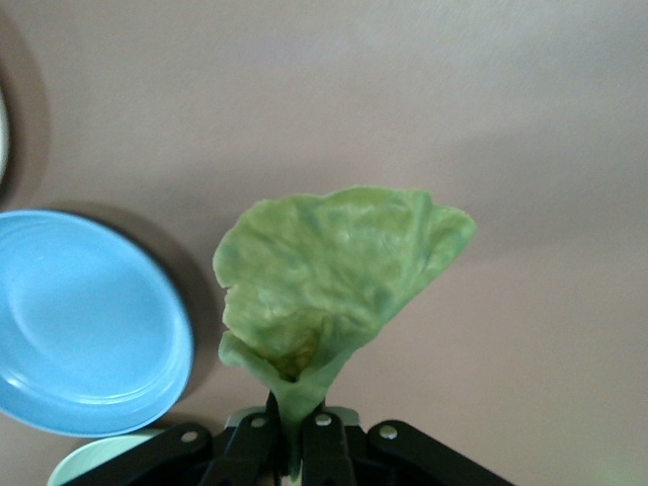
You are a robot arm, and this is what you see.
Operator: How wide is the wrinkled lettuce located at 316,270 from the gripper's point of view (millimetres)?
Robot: About 75 millimetres.
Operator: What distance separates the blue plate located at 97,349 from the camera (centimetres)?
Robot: Its depth is about 32.9 centimetres.
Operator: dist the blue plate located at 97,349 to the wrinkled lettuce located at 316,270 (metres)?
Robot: 0.294 metres or so.
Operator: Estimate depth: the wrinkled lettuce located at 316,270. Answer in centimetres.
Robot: 12.0 centimetres from the camera.
